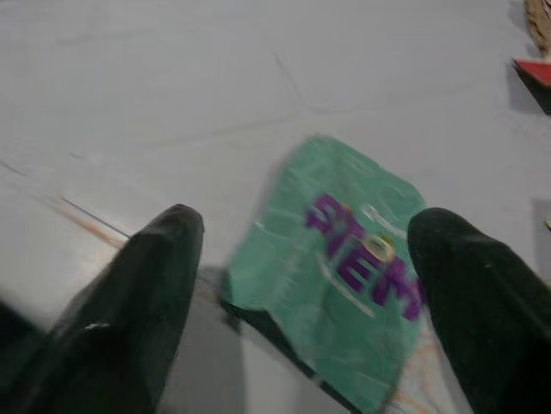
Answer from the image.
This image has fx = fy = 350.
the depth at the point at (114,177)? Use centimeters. About 13.9 cm from the camera.
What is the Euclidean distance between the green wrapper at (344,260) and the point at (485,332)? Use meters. Somewhere around 0.054 m.
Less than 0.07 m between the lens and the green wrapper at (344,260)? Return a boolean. False
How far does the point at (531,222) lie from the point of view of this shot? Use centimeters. 14.3 cm or so.
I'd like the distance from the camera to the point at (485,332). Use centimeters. About 6.5 cm.
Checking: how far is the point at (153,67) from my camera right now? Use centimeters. Looks like 19.1 cm.
